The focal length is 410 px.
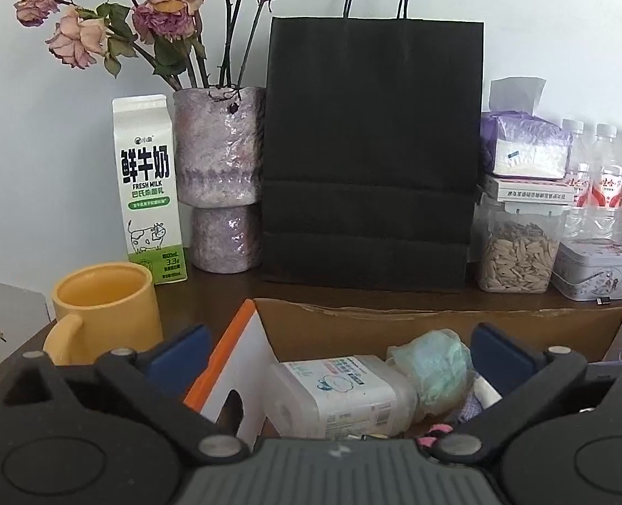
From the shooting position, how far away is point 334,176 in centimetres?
47.2

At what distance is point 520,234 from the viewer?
1.470 ft

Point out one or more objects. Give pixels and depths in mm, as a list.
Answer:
- black paper bag (371,145): 453 mm
- wet-wipe pack (344,395): 230 mm
- yellow mug (103,310): 285 mm
- open cardboard box (432,321): 298 mm
- crumpled green bag (432,367): 259 mm
- milk carton (149,189): 456 mm

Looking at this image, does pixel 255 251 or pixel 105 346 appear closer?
pixel 105 346

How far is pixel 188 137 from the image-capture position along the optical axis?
468mm

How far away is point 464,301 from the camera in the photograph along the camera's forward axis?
46.1 cm

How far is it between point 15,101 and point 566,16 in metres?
0.996

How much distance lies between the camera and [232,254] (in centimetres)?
53.1

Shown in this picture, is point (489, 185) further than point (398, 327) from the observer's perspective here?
Yes

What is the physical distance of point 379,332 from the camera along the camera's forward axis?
308 mm

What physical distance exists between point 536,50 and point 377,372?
0.497m

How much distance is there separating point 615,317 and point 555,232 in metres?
0.191

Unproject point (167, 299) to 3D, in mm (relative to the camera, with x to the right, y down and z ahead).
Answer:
(-171, 57, 466)

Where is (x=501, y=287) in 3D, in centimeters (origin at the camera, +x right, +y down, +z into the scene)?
(23.7, 4.6, 47.2)

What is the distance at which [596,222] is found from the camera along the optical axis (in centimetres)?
48.3

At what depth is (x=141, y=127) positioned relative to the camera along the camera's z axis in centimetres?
43.1

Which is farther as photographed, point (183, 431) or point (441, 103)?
point (441, 103)

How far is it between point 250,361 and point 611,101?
1.986 feet
